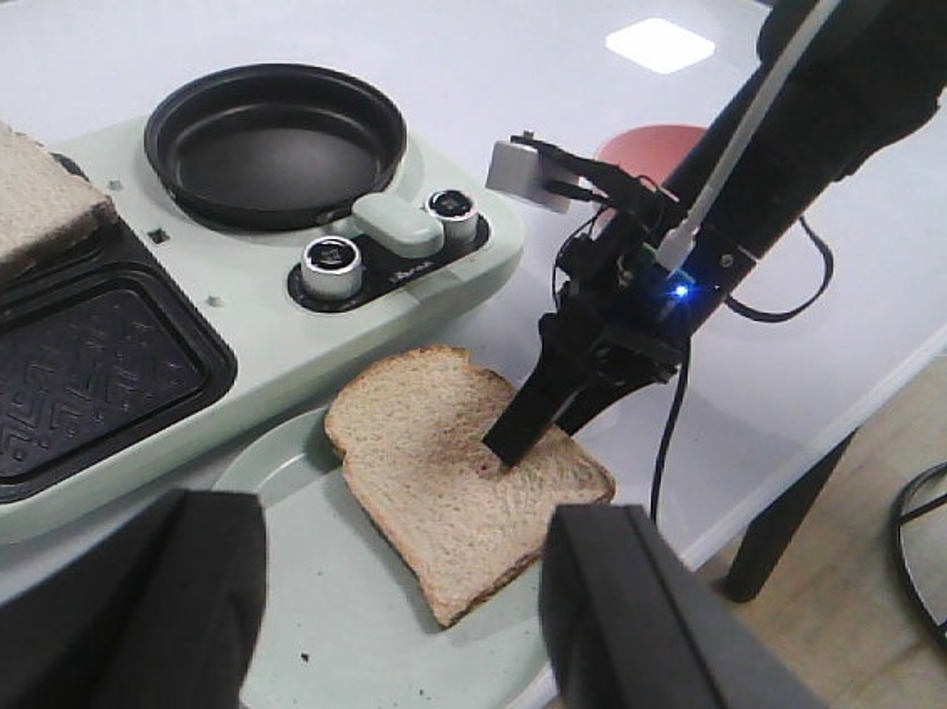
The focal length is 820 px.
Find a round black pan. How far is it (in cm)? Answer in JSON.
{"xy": [261, 146], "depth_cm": 55.8}
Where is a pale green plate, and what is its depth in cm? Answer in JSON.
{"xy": [357, 673], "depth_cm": 37.3}
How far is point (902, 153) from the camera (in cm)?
68.3
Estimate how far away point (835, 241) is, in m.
0.603
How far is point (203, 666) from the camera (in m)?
0.081
